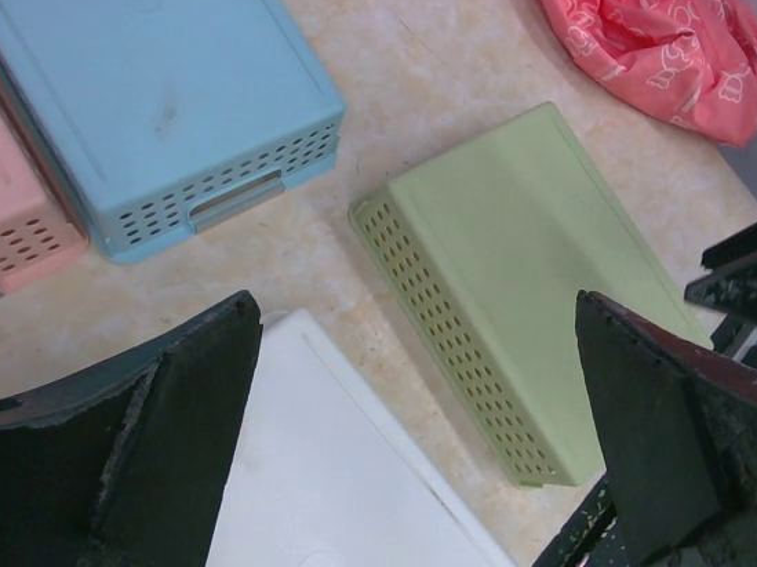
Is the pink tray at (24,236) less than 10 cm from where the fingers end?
Nope
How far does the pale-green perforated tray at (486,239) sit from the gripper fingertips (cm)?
~27.8 cm
